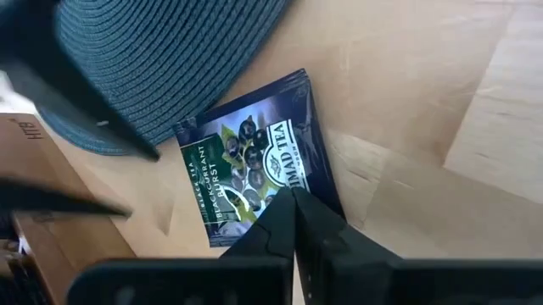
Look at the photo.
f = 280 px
I want to know how far the surface at <485, 143> is from the surface at <245, 113>. In centimetres, please. No need to be exact. Answer in JSON. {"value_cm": 7}
What's the 3D distance the surface at <154, 213> to the surface at <380, 136> in centimetres? No need to be exact. Answer in JSON. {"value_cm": 13}
the surface at <433, 97> or the surface at <154, 213> nearer to camera
Answer in JSON. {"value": "surface at <433, 97>"}
Which is closer to the camera if you compare the surface at <245, 113> and the surface at <485, 143>? Answer in JSON. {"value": "surface at <485, 143>"}
Which of the surface at <505, 82> and the surface at <281, 104> is at the front, depth-wise? Answer in JSON. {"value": "surface at <505, 82>"}
